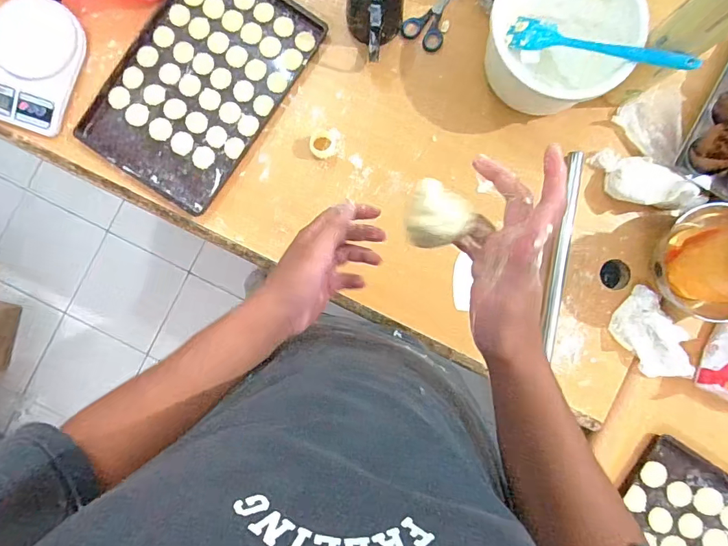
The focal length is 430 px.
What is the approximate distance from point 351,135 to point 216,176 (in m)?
0.226

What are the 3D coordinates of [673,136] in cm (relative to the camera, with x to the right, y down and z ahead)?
(49.2, -21.7, 68.8)

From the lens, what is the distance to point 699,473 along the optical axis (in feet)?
2.251

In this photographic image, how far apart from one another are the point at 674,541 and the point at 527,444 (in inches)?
23.04

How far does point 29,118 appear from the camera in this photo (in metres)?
0.686

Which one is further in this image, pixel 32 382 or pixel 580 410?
pixel 32 382

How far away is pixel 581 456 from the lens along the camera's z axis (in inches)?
13.61

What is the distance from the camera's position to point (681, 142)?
0.680 m

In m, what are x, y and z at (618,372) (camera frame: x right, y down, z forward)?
(0.410, 0.160, 0.697)

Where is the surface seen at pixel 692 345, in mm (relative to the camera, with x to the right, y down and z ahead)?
(521, 116, 689)

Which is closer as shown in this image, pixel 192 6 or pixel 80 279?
pixel 192 6

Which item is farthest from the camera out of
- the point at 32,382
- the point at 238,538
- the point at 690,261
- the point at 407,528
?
the point at 32,382

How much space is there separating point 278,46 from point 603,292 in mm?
662

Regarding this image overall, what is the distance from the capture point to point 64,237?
1446 mm

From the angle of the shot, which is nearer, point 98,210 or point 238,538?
point 238,538

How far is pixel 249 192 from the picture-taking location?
0.698 metres

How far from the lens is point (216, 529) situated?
0.637 feet

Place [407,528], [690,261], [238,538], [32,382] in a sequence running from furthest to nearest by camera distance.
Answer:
1. [32,382]
2. [690,261]
3. [407,528]
4. [238,538]

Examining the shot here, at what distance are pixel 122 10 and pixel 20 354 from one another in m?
1.221

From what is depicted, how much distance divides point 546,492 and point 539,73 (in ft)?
2.030

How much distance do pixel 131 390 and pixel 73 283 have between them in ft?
4.340

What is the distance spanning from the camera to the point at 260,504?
21.2 centimetres

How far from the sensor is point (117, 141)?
2.275 ft
